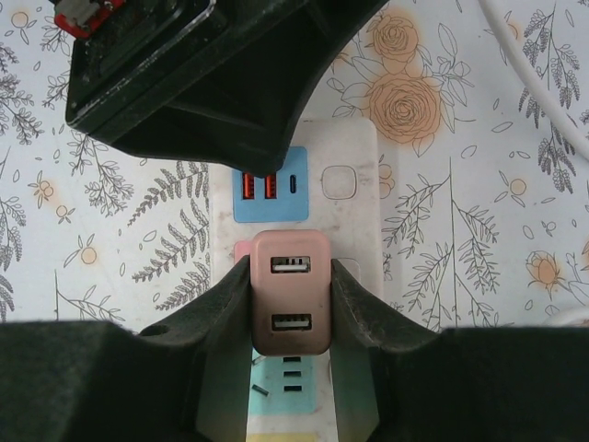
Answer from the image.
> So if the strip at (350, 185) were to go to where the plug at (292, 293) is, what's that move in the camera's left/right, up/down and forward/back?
0.026 meters left; 0.039 meters down; 0.047 meters back
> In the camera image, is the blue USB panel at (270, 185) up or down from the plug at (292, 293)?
up
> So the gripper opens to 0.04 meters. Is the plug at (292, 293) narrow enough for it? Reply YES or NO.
YES
